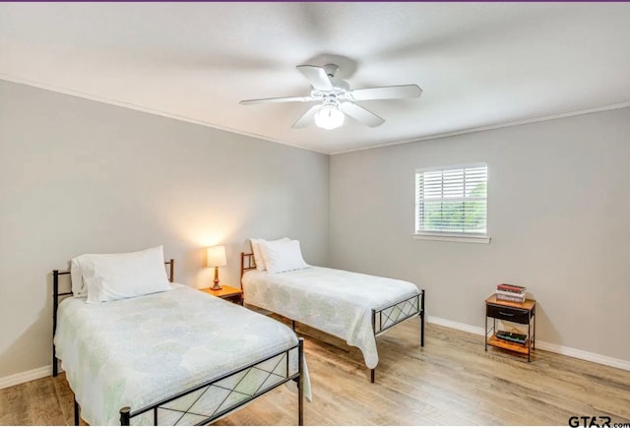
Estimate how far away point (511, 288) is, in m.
3.428
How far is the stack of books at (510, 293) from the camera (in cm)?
340.4
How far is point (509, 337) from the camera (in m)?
3.335
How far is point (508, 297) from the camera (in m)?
3.399
